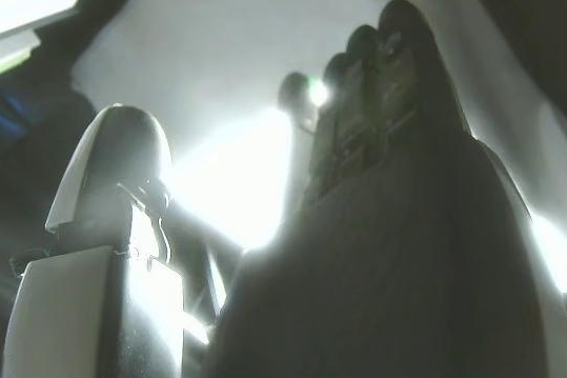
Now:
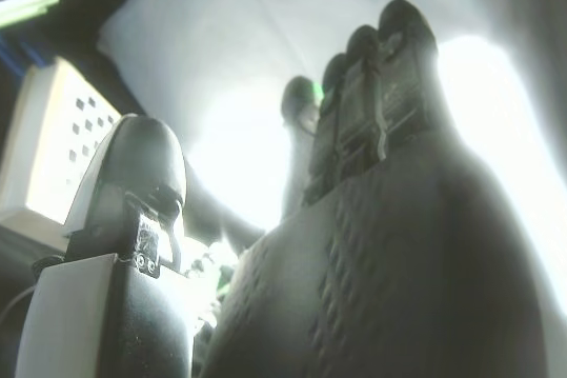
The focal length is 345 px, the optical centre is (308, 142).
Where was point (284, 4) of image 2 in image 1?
[228, 27]
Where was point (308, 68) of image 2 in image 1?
[258, 80]
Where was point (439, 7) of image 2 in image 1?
[353, 13]
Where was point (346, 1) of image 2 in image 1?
[278, 18]
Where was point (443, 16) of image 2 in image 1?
[358, 20]
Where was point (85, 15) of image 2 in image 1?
[58, 59]
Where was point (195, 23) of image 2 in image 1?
[155, 54]
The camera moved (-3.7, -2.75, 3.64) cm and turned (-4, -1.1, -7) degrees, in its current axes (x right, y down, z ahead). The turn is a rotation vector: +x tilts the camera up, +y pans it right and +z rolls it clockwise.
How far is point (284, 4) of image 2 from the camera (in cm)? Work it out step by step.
In image 1: (228, 27)
Lens distortion: small
Corrected for the turn = (228, 27) rotated by (4, 1.1, 7) degrees = (249, -9)
Shift in x = 249 − 284 = -35 px
Pixels from centre = 249 − 308 = -59 px
Depth = (focal length × move right − pixels from centre × move ahead) ÷ shift = (345 × (-3.7) − (-59) × 3.64) ÷ (-35) = (-1276.5 − (-214.76)) ÷ (-35) = -1061.74 ÷ (-35) = 30.3 cm
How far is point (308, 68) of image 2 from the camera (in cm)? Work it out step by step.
In image 1: (258, 80)
Lens distortion: small
Corrected for the turn = (258, 80) rotated by (4, 1.1, 7) degrees = (274, 50)
Shift in x = 274 − 308 = -34 px
Pixels from centre = 274 − 308 = -34 px
Depth = (focal length × move right − pixels from centre × move ahead) ÷ shift = (345 × (-3.7) − (-34) × 3.64) ÷ (-34) = (-1276.5 − (-123.76)) ÷ (-34) = -1152.74 ÷ (-34) = 33.9 cm
